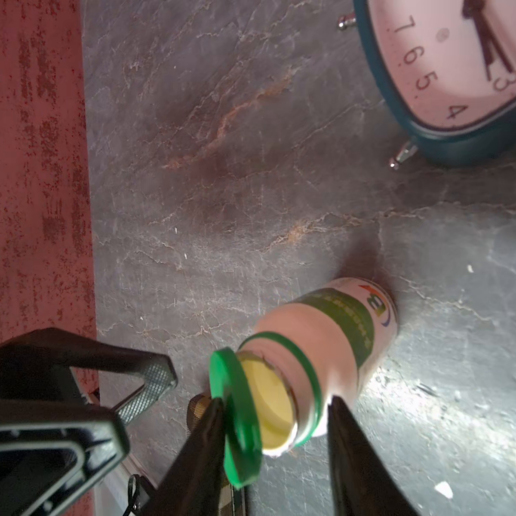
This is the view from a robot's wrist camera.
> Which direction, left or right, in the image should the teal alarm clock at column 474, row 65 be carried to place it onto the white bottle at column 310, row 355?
left
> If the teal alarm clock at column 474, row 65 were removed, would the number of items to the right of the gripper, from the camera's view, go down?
yes
